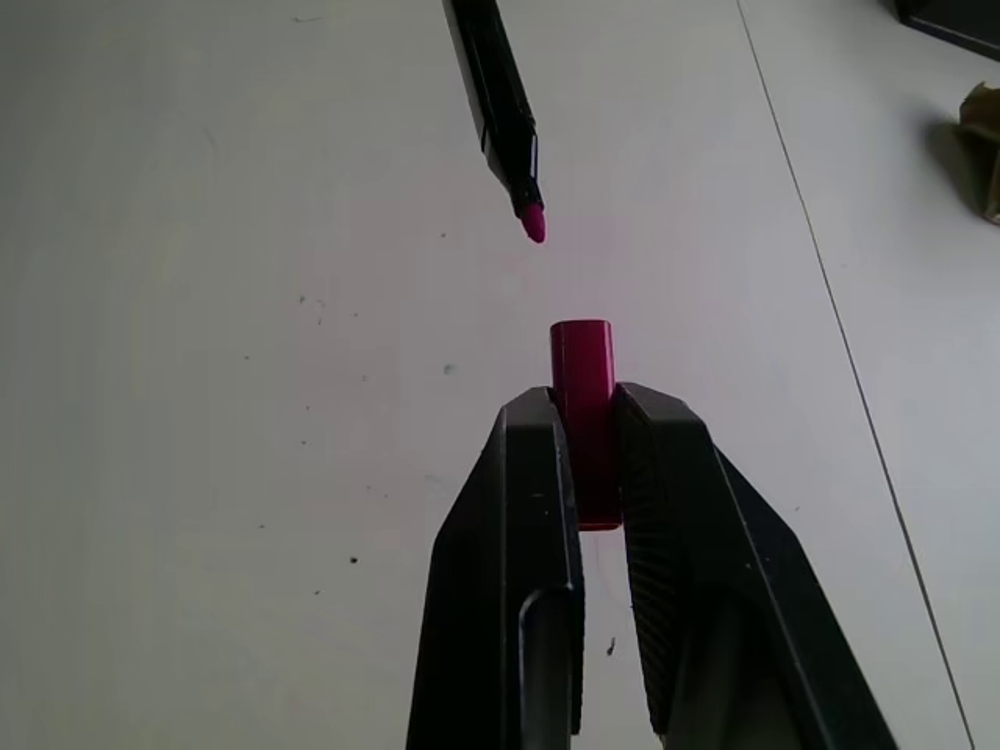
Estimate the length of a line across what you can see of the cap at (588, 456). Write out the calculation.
Physical size ~ 3.3 cm
Edges: (579, 321), (594, 530)
Size in pixels = sqrt((594 - 579)**2 + (530 - 321)**2) = 210 px
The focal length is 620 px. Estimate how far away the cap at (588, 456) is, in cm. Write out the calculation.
Depth = focal length * physical size / size in pixels = 620 * 3.3 / 210 = 9.7 cm
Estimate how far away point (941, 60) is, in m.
0.44
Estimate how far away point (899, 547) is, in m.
0.25
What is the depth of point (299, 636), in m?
0.17
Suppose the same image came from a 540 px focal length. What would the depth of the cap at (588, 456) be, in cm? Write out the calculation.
Depth = focal length * physical size / size in pixels = 540 * 3.3 / 210 = 8.5 cm
